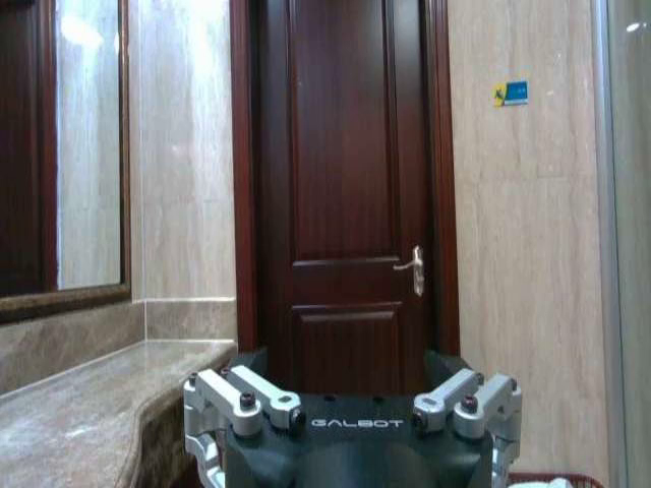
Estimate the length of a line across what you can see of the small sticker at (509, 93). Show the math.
True size ≈ 12.2 cm
Opposite edges: (493, 95), (527, 92)
Apparent size = √((527 − 493)² + (95 − 92)²) = 34 px
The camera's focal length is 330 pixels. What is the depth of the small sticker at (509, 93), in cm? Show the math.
Depth = focal length × true size ÷ apparent size = 330 × 12.2 ÷ 34 = 118.4 cm
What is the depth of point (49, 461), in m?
0.51
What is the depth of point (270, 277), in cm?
135.8
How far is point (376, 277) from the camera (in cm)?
133.1
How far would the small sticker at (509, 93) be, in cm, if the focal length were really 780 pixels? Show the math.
Depth = focal length × true size ÷ apparent size = 780 × 12.2 ÷ 34 = 279.9 cm
